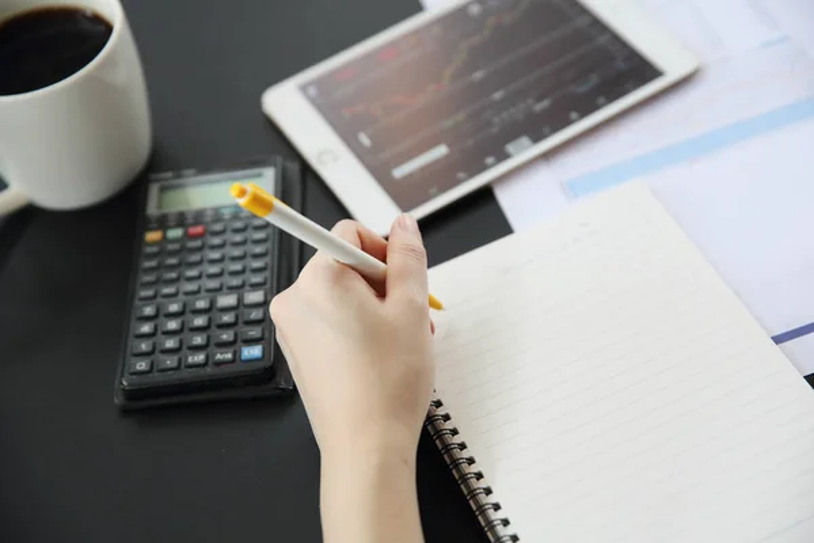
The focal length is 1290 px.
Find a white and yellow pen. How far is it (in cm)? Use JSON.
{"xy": [312, 232], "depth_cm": 64.6}
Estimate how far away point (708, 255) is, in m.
0.74
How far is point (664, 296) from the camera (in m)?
0.72
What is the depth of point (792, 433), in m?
0.66
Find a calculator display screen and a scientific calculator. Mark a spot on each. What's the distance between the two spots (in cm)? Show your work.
Calculator display screen: pixel (198, 194), depth ≈ 79.8 cm
Scientific calculator: pixel (205, 291), depth ≈ 75.0 cm
Gap across the image ≈ 6.0 cm
Depth gap = 79.8 - 75.0 = 4.8 cm
Distance = sqrt(gap across the image^2 + depth gap^2) = sqrt(6.0^2 + 4.8^2) = 7.7 cm
